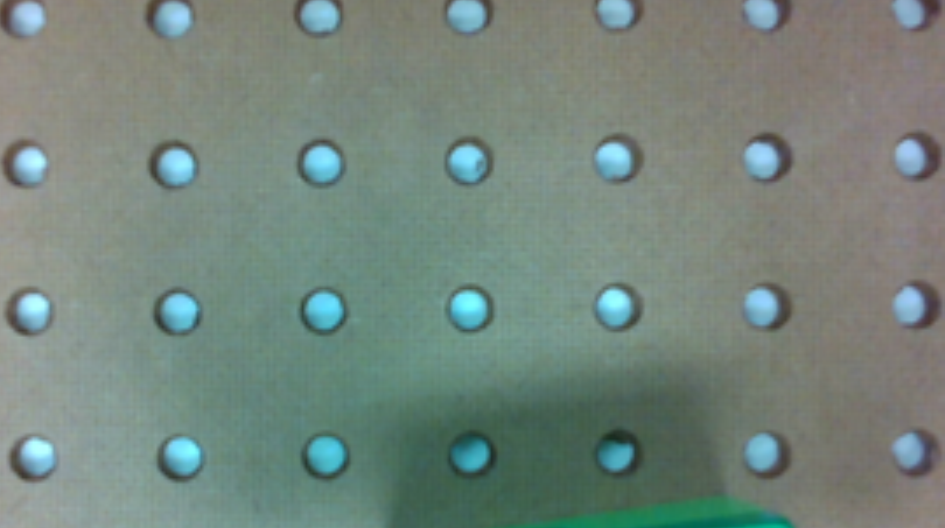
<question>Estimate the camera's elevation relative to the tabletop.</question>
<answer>Approximately 17.9cm.</answer>
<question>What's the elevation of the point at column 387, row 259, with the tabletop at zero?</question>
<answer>Approximately 0.0cm.</answer>
